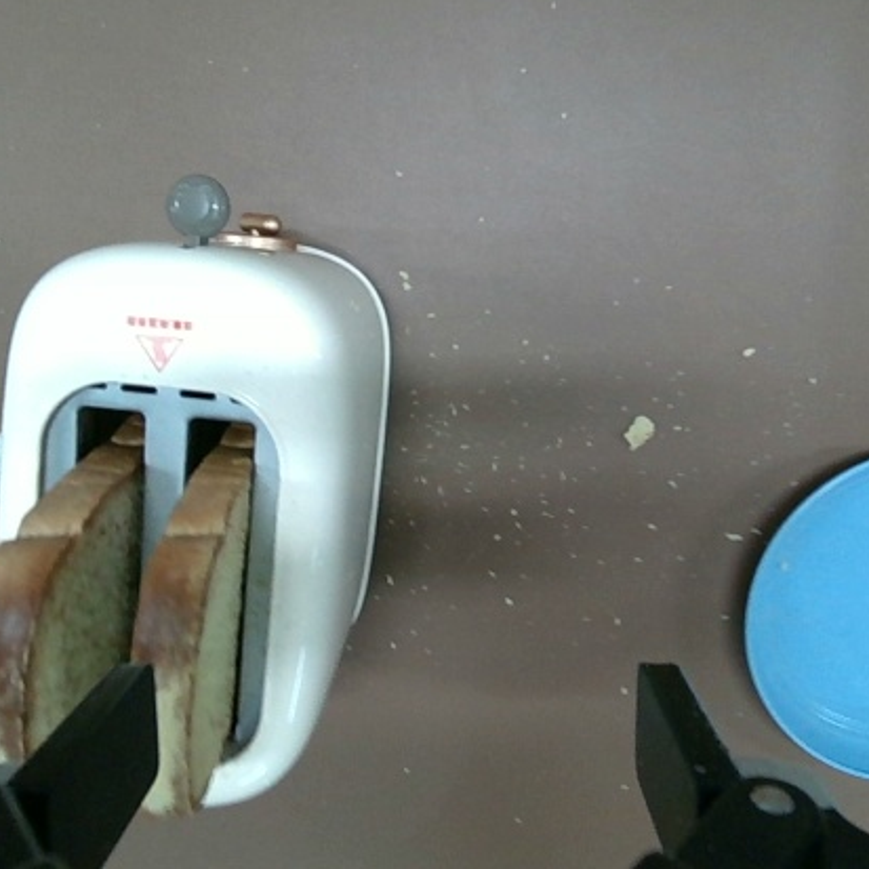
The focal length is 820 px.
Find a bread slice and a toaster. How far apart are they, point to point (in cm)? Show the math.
Bread slice: at (188, 617), depth ≈ 23.6 cm
Toaster: at (217, 331), depth ≈ 29.1 cm
Gap across the image ≈ 8.6 cm
Depth gap = 29.1 - 23.6 = 5.5 cm
Distance = sqrt(gap across the image^2 + depth gap^2) = sqrt(8.6^2 + 5.5^2) = 10.2 cm
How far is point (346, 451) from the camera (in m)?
0.317
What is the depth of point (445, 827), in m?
0.497
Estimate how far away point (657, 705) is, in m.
0.132
